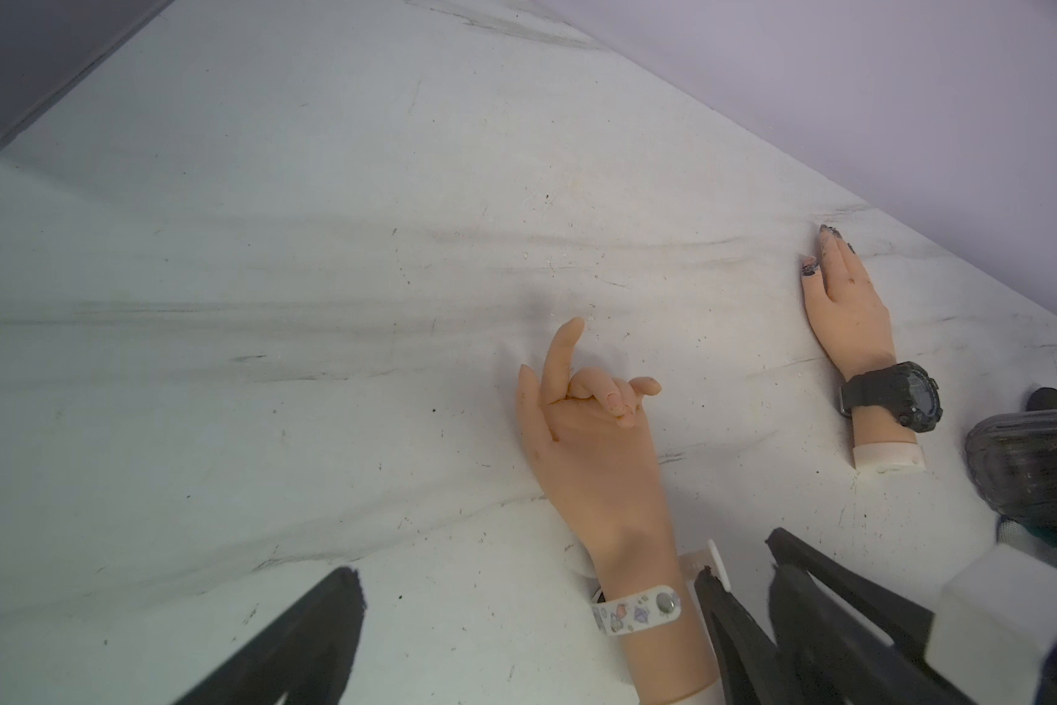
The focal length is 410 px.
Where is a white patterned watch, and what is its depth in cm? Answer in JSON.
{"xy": [638, 608], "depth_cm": 21.8}
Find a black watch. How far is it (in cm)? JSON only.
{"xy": [893, 396], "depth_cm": 33.6}
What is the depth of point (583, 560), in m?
0.27
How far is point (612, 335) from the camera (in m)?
0.33
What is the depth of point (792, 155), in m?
0.51
